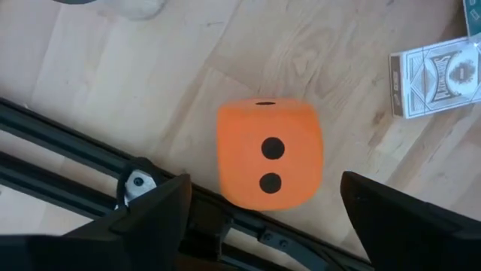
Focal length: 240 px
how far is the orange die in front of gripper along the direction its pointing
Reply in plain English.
The fingertips would come level with the orange die after a forward move of 6.8cm.
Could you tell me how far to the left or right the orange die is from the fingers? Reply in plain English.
In the left-right direction, the orange die is displaced from the claw by 0.9cm right.
